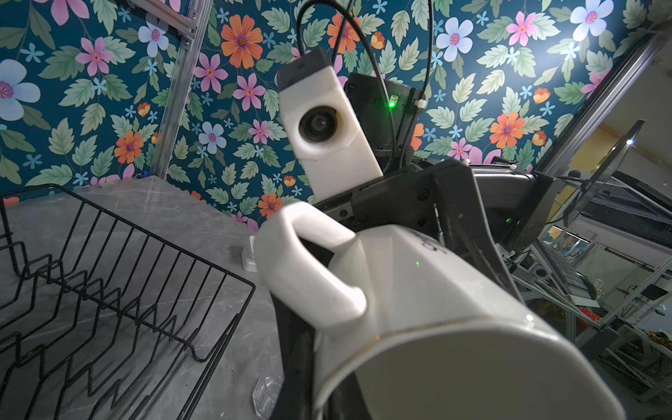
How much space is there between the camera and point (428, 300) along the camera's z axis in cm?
6.2

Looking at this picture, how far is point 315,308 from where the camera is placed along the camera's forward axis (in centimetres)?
6.7

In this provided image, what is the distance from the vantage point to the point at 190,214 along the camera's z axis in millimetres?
641

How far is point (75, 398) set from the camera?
0.857ft

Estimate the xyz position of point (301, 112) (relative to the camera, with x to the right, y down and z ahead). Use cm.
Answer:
(-1.0, -4.7, 11.8)

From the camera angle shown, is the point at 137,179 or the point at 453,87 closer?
the point at 453,87

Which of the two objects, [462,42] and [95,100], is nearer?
[95,100]

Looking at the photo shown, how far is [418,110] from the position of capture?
8.82 inches

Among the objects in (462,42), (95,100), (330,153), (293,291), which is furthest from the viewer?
(462,42)

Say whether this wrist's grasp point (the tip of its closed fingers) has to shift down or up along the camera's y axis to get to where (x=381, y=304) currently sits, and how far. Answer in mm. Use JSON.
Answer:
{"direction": "up", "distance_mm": 27}

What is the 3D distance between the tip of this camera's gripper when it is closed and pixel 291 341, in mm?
29

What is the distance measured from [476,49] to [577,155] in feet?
1.243

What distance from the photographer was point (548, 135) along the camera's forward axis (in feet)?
2.070

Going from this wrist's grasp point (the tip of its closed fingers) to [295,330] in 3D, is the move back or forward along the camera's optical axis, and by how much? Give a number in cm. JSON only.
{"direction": "forward", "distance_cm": 2.5}

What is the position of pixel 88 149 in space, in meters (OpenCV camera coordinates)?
(-0.524, -0.134, 0.526)

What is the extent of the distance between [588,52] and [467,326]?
2.916 feet

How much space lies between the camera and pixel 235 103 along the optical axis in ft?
2.252

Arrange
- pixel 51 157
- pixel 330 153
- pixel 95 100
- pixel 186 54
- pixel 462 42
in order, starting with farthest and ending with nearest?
pixel 186 54 > pixel 462 42 > pixel 95 100 > pixel 51 157 > pixel 330 153

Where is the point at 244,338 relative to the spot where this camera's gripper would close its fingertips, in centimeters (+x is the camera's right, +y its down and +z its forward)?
(-13.8, 15.9, 32.7)

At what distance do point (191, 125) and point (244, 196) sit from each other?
253 mm

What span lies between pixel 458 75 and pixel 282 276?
746 millimetres

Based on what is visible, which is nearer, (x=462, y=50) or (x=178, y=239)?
(x=178, y=239)

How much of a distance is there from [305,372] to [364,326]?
2.5cm

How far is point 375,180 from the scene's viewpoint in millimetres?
146

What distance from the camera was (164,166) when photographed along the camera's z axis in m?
0.747

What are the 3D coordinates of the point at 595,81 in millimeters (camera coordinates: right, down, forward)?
(682, -306, 586)

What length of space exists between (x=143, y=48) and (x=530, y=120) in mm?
979
